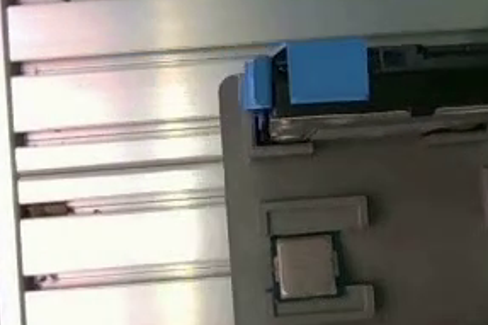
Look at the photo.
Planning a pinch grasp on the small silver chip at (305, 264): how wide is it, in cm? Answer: Roughly 3.2 centimetres.
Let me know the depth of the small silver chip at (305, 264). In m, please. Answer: About 0.359 metres.
